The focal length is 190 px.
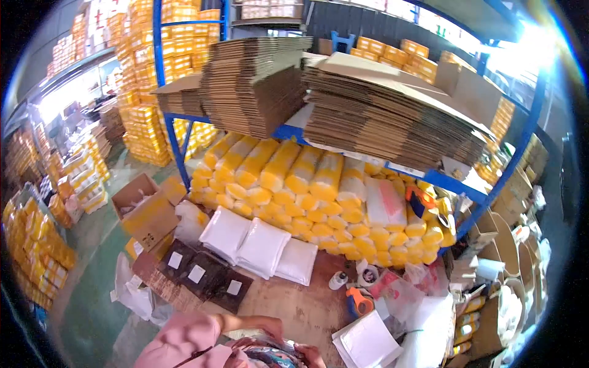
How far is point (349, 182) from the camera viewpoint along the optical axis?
651 mm

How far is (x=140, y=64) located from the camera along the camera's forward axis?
8.812ft

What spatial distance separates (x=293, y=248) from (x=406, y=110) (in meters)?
0.72

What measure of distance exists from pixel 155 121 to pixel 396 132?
241.7 cm

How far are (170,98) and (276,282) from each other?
89.8 centimetres

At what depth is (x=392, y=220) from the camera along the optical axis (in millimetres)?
619

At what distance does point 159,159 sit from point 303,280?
7.767 ft

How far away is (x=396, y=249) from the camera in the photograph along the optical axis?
68.3 cm

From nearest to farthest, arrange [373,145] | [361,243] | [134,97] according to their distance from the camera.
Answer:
[373,145]
[361,243]
[134,97]

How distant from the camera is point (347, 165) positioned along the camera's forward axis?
69.5 centimetres

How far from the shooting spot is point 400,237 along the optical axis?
0.65 metres

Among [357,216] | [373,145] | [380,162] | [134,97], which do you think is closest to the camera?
[373,145]

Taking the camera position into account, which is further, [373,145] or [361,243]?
[361,243]

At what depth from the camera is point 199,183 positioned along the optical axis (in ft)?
2.82

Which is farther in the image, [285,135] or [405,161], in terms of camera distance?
[285,135]

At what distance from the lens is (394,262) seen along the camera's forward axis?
0.73m

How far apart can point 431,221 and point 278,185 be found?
64.0 centimetres

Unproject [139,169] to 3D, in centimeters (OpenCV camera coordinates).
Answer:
(-234.7, -18.3, 232.9)

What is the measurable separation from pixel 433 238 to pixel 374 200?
13.08 inches

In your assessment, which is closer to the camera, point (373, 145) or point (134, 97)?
point (373, 145)

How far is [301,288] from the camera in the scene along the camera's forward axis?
743mm

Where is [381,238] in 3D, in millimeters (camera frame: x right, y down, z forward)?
(393, 236, 694)

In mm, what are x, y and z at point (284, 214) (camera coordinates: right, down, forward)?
(-13, 140, 797)
